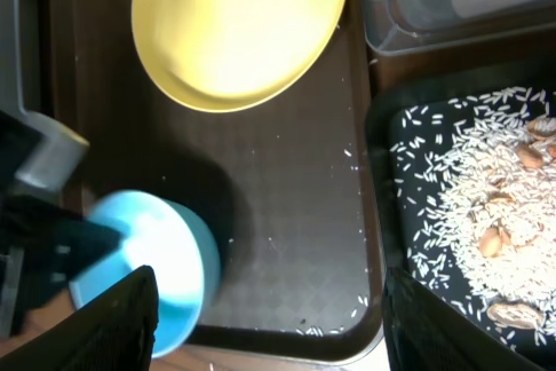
Q: in the tool frame, how should the end effector translate to align with the black tray located at (539, 72)?
1: 6 in left, 1 in up 2: 6 in right, 1 in up 3: 6 in left, 1 in down 4: 6 in right, 1 in down
2
How far should you strafe to line up with the light blue bowl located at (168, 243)?
1: 3 in left 2: 3 in right
1
Lining up with the round yellow plate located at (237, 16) — what's the left/right and up/down move for the gripper?
1: 1 in right, 2 in down 2: 1 in right, 2 in up 3: 1 in left, 2 in down 4: 1 in left, 2 in up
4
Current distance from fingertips to the brown tray located at (254, 166)?
1: 5 in 2: 8 in 3: 3 in
2
Determine if the end effector, advanced 6.4 in along its pointing direction, would still be short of the round yellow plate.
1: No 2: Yes
2
